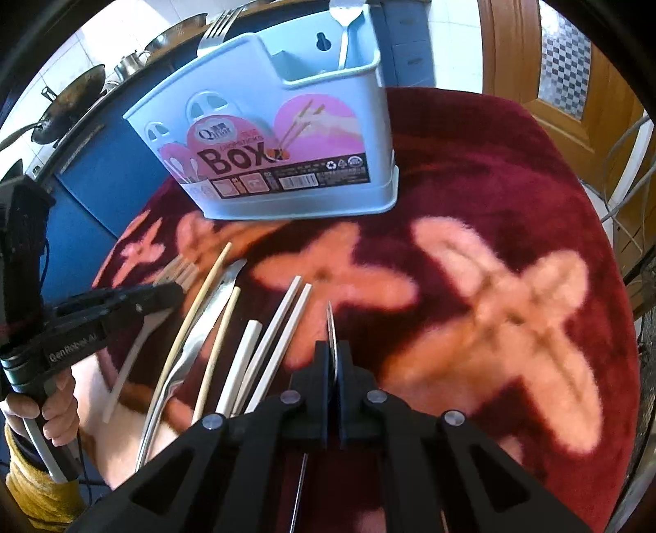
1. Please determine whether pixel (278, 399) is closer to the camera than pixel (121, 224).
Yes.
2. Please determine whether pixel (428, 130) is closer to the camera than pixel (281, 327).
No.
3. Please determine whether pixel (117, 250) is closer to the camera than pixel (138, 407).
No.
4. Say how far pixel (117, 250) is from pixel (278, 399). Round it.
13in.
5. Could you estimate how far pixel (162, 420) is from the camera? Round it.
5in.
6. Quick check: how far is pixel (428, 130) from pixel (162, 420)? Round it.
14in.
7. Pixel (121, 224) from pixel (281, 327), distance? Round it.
26in.
